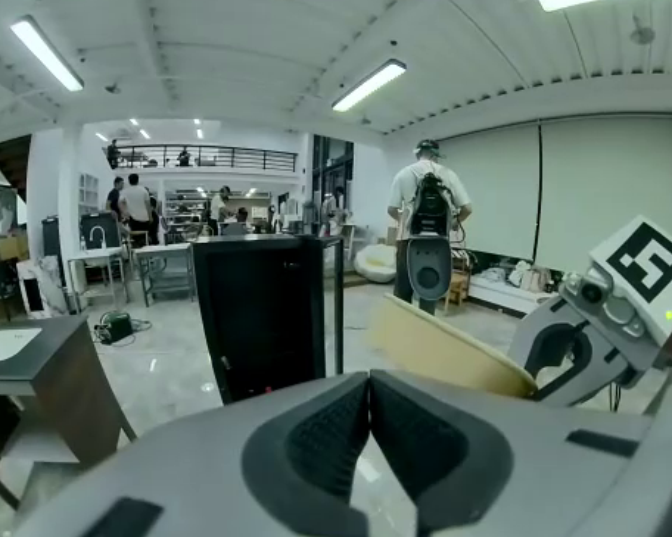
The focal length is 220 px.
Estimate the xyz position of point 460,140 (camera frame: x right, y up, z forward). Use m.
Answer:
(1.881, 2.002, 2.795)

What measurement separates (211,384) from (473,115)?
4.23 m

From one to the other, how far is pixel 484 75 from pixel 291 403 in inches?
127.46

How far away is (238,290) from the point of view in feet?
2.48

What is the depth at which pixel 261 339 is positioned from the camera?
828 millimetres

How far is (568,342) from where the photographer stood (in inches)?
4.83

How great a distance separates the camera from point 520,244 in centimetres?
227.8

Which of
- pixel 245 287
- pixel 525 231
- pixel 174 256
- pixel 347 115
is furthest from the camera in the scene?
pixel 347 115

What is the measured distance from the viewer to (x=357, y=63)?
6.197 ft

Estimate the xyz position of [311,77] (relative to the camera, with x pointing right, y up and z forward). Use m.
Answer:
(-0.369, 2.346, 2.226)

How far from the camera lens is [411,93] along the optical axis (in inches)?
94.14

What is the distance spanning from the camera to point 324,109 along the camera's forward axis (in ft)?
9.99

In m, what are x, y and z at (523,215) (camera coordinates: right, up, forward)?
(2.376, 0.675, 2.194)

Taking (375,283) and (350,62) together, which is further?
(375,283)

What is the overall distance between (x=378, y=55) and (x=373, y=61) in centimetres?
10.8

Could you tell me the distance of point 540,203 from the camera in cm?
199.6

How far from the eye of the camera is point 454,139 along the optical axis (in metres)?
2.87

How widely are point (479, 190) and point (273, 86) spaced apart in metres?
3.20

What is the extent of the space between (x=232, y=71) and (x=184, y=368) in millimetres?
3081

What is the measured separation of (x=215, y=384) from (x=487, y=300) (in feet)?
10.07

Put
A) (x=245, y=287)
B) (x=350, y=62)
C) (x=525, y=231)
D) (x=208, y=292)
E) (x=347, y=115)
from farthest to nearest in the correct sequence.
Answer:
(x=347, y=115)
(x=525, y=231)
(x=350, y=62)
(x=245, y=287)
(x=208, y=292)

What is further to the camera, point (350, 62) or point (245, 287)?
point (350, 62)

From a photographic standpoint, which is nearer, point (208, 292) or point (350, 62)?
point (208, 292)
